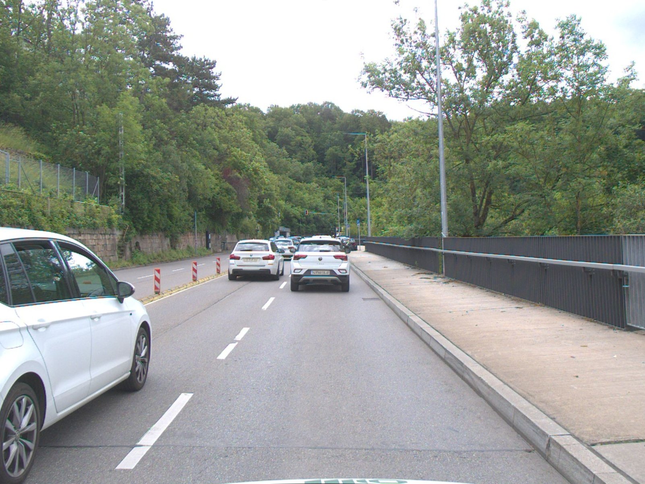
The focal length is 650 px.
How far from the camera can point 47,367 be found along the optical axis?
4279 millimetres

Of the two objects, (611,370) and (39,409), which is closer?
(39,409)

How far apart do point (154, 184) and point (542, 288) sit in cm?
3158

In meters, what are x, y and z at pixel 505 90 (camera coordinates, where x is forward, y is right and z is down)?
(23.71, 6.66, -5.27)

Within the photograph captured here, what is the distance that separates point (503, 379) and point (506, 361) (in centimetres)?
96

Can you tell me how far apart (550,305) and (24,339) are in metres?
10.4

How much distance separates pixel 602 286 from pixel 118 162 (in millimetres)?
33465

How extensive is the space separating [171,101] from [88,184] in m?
14.4

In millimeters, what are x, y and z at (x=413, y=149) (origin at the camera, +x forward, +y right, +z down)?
(31414, 4391, -4279)

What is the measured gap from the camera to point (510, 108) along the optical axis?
81.0ft

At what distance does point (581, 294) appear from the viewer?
10.9 meters

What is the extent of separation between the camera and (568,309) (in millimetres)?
11500

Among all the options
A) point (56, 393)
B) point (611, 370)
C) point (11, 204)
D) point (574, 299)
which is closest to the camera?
point (56, 393)

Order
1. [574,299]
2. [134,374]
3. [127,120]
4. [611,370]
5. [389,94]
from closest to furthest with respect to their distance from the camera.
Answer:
1. [134,374]
2. [611,370]
3. [574,299]
4. [389,94]
5. [127,120]

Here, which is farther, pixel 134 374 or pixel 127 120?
pixel 127 120

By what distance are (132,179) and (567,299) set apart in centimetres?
3472

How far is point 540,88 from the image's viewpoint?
24.2 metres

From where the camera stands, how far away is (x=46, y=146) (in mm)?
41243

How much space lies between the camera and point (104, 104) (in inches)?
1724

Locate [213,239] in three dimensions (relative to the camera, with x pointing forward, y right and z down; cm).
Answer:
(6948, -1170, -26)

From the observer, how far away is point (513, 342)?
28.9 feet

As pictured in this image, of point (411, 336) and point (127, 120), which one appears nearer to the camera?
point (411, 336)

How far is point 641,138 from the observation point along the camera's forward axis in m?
21.4
